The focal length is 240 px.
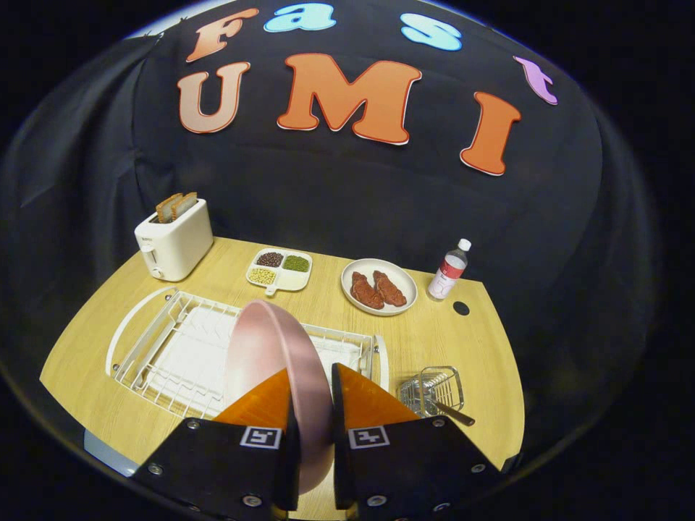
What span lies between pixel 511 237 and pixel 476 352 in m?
0.440

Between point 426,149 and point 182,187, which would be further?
point 182,187

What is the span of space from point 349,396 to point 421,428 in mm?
44

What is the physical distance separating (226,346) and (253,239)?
1.599 feet

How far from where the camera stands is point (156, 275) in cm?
41.9

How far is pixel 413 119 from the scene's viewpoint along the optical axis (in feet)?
1.536

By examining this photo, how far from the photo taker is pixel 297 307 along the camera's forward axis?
47.6 cm

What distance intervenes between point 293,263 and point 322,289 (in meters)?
0.113

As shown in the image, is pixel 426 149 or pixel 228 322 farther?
pixel 426 149

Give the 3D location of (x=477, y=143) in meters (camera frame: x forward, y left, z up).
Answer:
(0.476, -0.350, 0.348)

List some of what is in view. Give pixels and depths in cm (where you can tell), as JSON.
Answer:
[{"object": "small wire basket", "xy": [434, 388]}, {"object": "wooden table", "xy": [85, 361]}, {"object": "white toaster", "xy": [174, 243], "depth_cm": 40.2}, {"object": "spoon", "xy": [454, 414]}, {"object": "pink plate", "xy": [269, 354]}, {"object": "small bottle", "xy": [449, 270], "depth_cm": 51.4}]

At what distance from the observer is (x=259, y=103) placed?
462 mm

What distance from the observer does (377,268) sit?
625 millimetres

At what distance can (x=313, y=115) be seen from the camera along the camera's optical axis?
0.486 m

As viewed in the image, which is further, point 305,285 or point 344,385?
point 305,285

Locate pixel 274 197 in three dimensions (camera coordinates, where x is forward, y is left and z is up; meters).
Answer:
(0.650, 0.208, 0.213)

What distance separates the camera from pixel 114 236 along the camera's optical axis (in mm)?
561

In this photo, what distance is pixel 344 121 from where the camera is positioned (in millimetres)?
492
